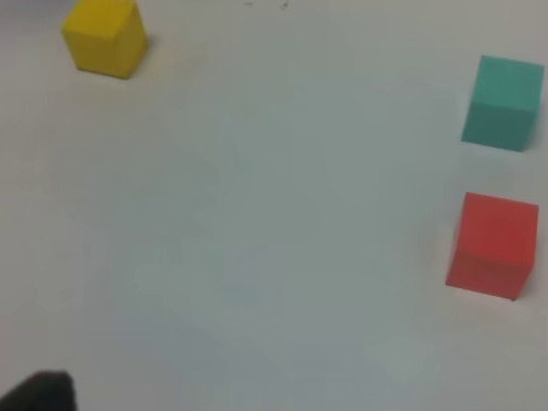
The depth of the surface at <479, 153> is 43cm.
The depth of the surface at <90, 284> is 38cm.
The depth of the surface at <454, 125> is 44cm.
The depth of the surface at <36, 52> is 51cm.
